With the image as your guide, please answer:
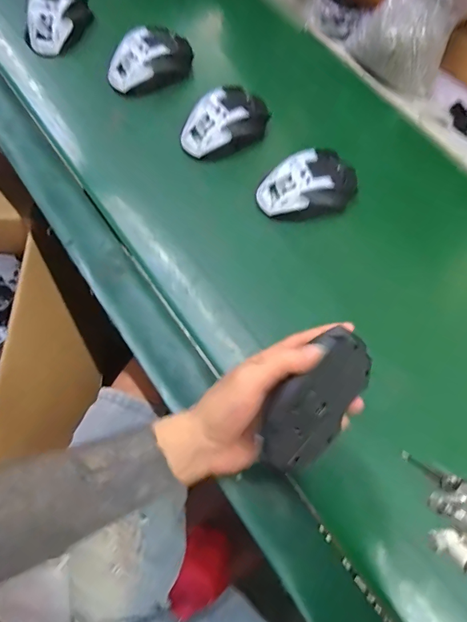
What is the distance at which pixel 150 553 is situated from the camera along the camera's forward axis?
1.427 ft

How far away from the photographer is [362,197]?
766 millimetres

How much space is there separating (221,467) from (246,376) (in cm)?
8.4

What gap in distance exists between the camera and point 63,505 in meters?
0.30

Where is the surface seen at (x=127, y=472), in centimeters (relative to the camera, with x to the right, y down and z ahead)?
(-7.9, 12.0, 30.4)

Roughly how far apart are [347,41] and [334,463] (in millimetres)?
758

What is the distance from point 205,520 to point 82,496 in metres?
0.73

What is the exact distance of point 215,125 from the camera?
0.48m

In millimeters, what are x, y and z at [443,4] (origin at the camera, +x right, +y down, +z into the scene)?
(254, -371, 494)

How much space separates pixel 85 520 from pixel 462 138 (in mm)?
598

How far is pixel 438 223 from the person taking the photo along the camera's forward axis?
74.5cm

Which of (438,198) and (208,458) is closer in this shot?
(208,458)

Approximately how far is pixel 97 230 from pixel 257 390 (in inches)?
10.72

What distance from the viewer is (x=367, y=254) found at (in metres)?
0.82

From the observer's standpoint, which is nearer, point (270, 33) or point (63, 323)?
point (63, 323)

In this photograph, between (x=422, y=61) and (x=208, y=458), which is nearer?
(x=208, y=458)

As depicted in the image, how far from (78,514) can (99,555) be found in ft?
0.44

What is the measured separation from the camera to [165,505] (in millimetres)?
435

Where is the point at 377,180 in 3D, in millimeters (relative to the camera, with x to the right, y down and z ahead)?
(261, -236, 740)

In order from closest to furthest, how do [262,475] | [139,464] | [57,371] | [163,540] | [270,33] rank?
1. [139,464]
2. [262,475]
3. [163,540]
4. [57,371]
5. [270,33]

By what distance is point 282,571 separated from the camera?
338mm

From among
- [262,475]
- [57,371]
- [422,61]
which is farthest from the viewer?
[57,371]

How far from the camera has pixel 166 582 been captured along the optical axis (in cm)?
46.4
